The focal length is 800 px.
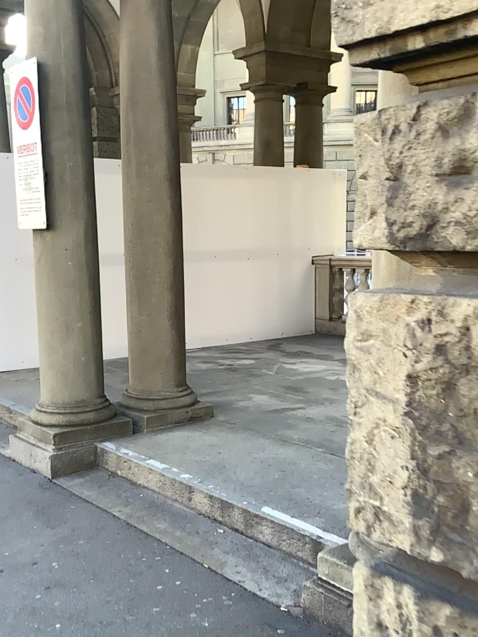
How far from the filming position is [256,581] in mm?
3391

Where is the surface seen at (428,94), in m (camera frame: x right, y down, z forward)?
(0.31, -0.36, 1.31)

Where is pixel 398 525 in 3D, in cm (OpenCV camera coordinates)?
(28, 36, 138)

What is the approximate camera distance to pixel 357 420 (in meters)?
1.43

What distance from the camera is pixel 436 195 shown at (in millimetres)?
1275

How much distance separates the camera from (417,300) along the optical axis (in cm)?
132

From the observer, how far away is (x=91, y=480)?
15.9 feet

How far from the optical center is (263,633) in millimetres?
2951

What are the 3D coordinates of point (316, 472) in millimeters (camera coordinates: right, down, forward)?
(412, 825, 4234)

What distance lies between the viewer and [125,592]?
3.31 m

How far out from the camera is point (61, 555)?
12.2ft

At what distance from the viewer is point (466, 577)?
4.26ft
